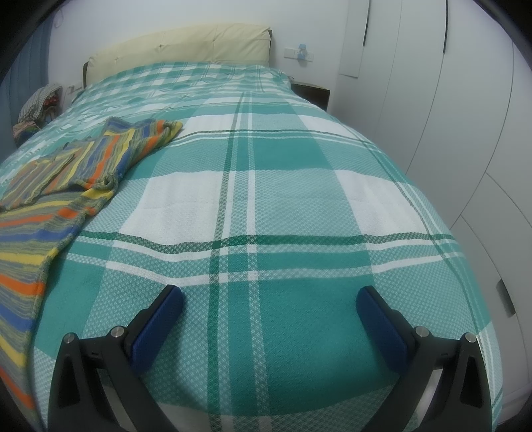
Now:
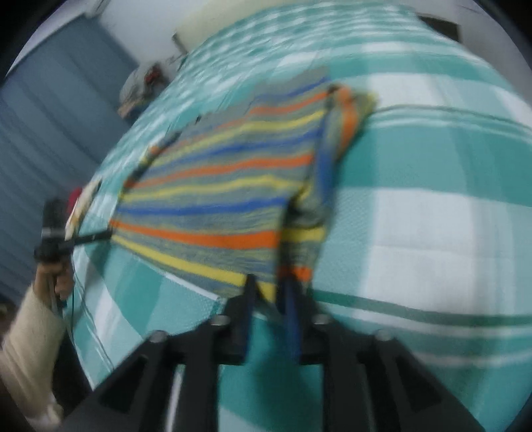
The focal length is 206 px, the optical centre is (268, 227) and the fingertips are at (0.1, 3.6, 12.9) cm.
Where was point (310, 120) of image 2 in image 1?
[126, 142]
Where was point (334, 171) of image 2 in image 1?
[126, 170]
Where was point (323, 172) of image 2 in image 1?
[119, 167]
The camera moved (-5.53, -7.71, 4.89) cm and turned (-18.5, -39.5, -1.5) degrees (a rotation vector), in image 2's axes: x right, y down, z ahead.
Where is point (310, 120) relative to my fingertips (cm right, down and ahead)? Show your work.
Match in image 1: (126, 142)
Lens distortion: too large to triangulate
Depth ≈ 16.0 cm
Right of the camera ≈ 3.6 cm
Down from the camera ≈ -9.4 cm
From the fingertips = (right, down, depth) − fingertips = (3.6, -9.4, 16.0) − (0.1, 3.6, 12.9) = (3.5, -13.0, 3.1) cm
Would closing now pinch that exact spot? no
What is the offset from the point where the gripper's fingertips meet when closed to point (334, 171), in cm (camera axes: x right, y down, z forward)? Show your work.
Match in image 1: (126, 170)
Lens distortion: too large to triangulate
Depth ≈ 13.7 cm
Right of the camera ≈ 4.7 cm
Down from the camera ≈ -4.0 cm
From the fingertips = (right, down, depth) − fingertips = (4.7, -4.0, 13.7) − (0.1, 3.6, 12.9) = (4.6, -7.6, 0.8) cm
Would closing now pinch that exact spot? no
